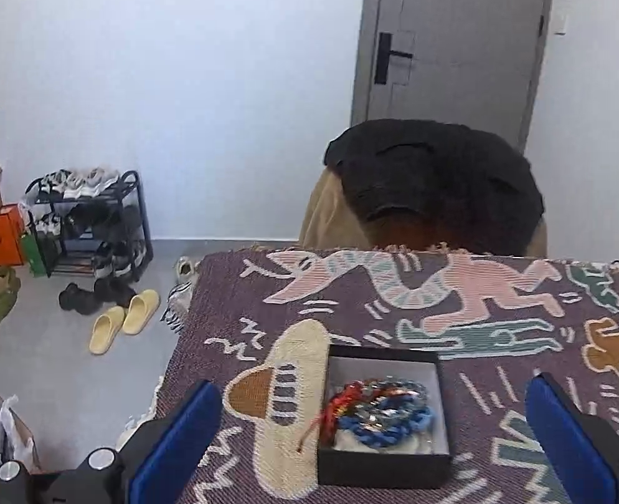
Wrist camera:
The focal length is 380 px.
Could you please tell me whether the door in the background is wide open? No, it is closed.
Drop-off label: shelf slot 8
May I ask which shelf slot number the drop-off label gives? The drop-off label gives shelf slot 8.
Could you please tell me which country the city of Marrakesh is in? Morocco.
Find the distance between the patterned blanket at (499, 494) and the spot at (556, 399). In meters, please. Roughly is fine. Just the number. 0.25
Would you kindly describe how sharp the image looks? Somewhat soft and grainy.
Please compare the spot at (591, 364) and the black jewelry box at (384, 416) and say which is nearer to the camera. black jewelry box at (384, 416)
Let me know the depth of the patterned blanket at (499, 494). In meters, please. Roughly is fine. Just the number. 0.25
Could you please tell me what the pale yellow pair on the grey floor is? It is a pair of slippers.
